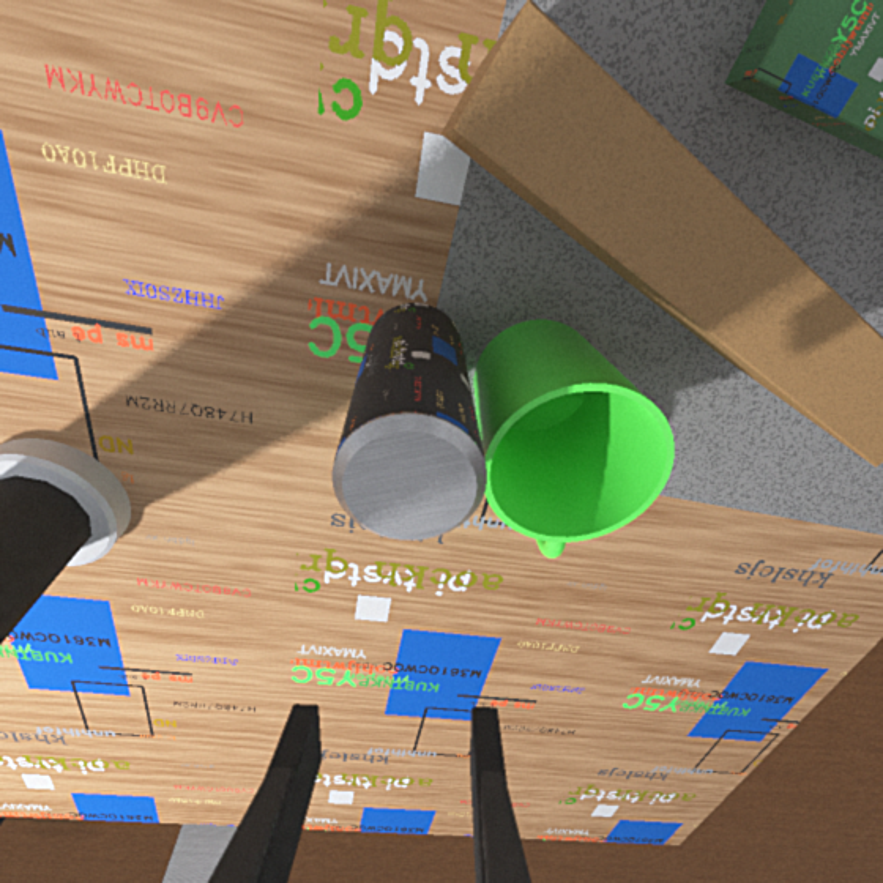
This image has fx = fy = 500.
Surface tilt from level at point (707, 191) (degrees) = 0
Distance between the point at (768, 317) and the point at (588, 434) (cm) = 12.5
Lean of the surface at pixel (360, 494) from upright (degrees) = 90
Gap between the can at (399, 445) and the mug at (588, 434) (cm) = 0.6
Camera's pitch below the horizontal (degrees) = 59
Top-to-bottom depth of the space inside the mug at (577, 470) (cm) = 9.2
